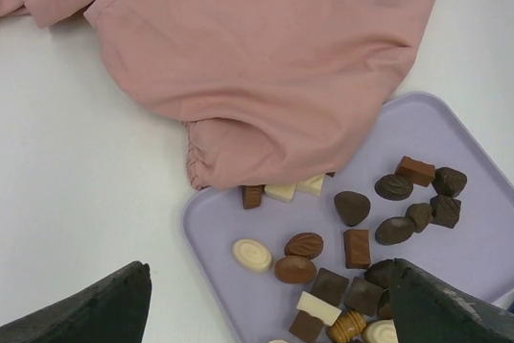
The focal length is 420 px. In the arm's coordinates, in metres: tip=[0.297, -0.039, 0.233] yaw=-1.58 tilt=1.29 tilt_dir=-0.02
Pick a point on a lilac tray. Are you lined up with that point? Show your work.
Lilac tray: pixel (486, 256)
Where the gripper would land if lowered straight down: (259, 341)
Gap right in the image: about 0.214 m
Gap up in the image: about 0.078 m
Image right, in the arm's axes = (cos(yaw), sin(yaw)) = (cos(-1.58), sin(-1.58)) = (-0.009, -1.000)
Image up, in the arm's axes = (-sin(yaw), cos(yaw)) = (1.000, -0.009)
Move = gap right * image right + gap up * image up = 0.214 * (-0.009, -1.000) + 0.078 * (1.000, -0.009) = (0.076, -0.215) m
Target = tip + move = (0.297, -0.039) + (0.076, -0.215) = (0.373, -0.254) m
Distance to move = sqrt(0.076^2 + (-0.215)^2) = 0.228 m
Lined up (within 0.02 m)? 0.228 >= 0.02, so no
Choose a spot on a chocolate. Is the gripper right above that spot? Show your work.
Chocolate: pixel (353, 205)
Where the gripper would land if lowered straight down: (259, 341)
Gap right in the image: about 0.084 m
Gap up in the image: about 0.118 m
Image right, in the arm's axes = (cos(yaw), sin(yaw)) = (cos(-1.58), sin(-1.58)) = (-0.009, -1.000)
Image up, in the arm's axes = (-sin(yaw), cos(yaw)) = (1.000, -0.009)
Move = gap right * image right + gap up * image up = 0.084 * (-0.009, -1.000) + 0.118 * (1.000, -0.009) = (0.117, -0.085) m
Target = tip + move = (0.297, -0.039) + (0.117, -0.085) = (0.414, -0.124) m
Distance to move = sqrt(0.117^2 + (-0.085)^2) = 0.145 m
Lined up (within 0.02 m)? 0.145 >= 0.02, so no
